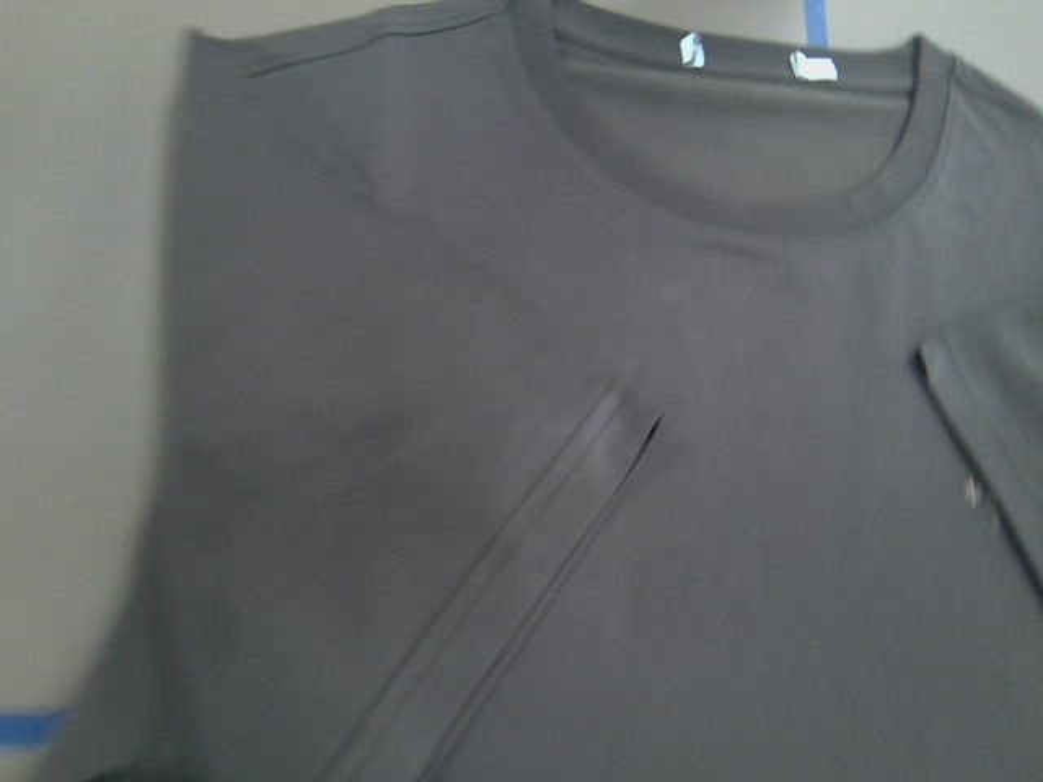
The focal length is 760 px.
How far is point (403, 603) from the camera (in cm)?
23.7
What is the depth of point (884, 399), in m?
0.288
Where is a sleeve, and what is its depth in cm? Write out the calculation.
Position in the image: (396, 452)
Edges: (163, 416), (603, 507)
Size in pixels = √((603 − 163)² + (507 − 416)²) = 449 px
Physical size ≈ 14.6 cm
Depth = focal length × physical size ÷ size in pixels = 760 × 14.6 ÷ 449 = 24.7 cm
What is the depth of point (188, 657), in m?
0.222
